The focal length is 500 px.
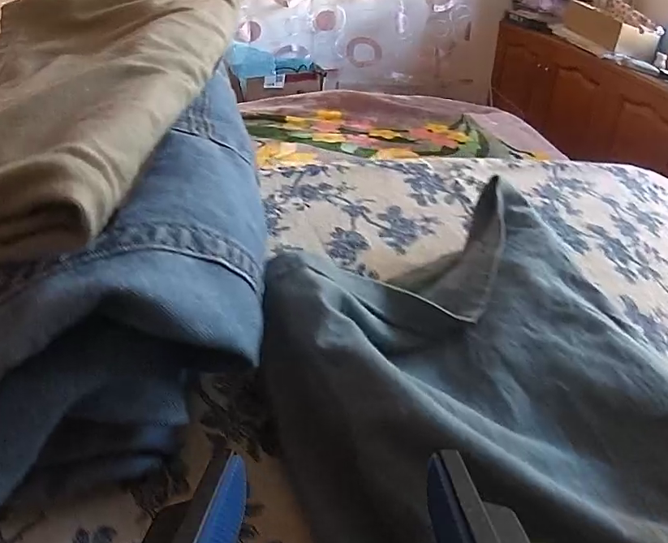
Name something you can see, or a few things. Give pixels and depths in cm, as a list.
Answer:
- grey-blue pants (511, 415): 17.5 cm
- bed (633, 220): 35.2 cm

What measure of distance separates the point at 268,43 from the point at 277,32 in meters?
0.053

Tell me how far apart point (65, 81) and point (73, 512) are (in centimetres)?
14.7

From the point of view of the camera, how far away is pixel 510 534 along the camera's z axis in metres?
0.076

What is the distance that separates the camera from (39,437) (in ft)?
0.361

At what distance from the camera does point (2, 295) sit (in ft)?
0.366

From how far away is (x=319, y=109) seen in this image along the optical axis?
1.276 meters

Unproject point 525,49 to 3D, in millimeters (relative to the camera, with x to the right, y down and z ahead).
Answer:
(760, -921, 1796)

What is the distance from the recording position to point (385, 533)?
13.9cm

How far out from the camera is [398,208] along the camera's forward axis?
32.8 centimetres

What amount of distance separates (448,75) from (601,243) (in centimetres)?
189.9

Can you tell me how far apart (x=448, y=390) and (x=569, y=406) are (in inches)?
1.97

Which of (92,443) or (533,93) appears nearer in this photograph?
(92,443)

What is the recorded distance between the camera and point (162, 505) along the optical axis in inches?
6.00

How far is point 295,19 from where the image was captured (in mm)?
1718

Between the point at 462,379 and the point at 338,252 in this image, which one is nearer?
the point at 462,379

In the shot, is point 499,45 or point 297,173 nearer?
point 297,173

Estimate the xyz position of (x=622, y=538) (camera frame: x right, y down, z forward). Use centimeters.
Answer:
(9.3, 8.2, 12.4)
